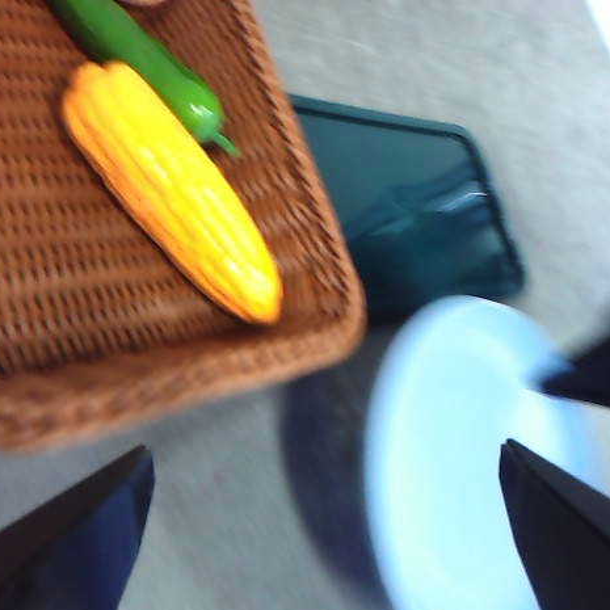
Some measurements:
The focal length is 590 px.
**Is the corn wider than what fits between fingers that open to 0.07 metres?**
no

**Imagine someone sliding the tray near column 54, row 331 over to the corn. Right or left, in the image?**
right

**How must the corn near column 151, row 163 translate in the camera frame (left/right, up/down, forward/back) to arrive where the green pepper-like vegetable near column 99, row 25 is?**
0.04 metres to the left / 0.08 metres up / 0.03 metres forward

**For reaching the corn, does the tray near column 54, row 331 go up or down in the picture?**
up

